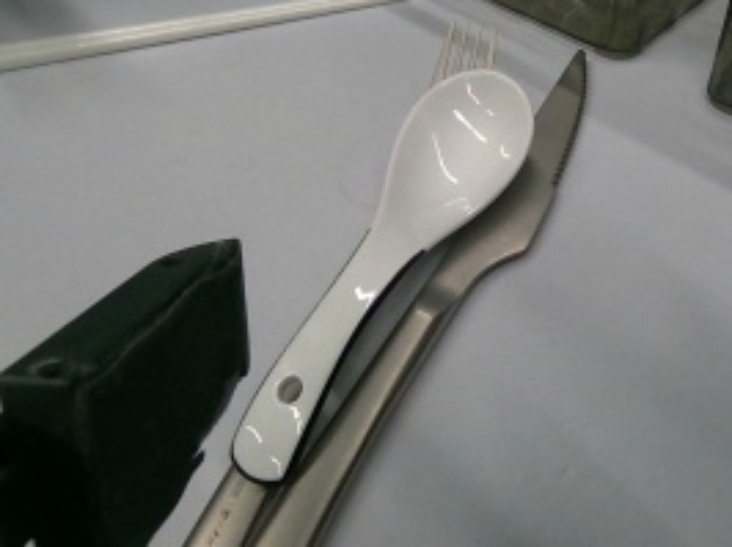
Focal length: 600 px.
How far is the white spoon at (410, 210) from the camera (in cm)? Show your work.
True size: about 12.9 cm
Edge pixels: (235, 438), (510, 81)
Size in the image = sqrt((510 - 235)^2 + (438 - 81)^2) = 451 px
Distance = focal length * true size / size in the image = 600 * 12.9 / 451 = 17.2 cm
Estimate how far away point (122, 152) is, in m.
0.227
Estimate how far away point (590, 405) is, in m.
0.144
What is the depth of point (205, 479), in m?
0.142
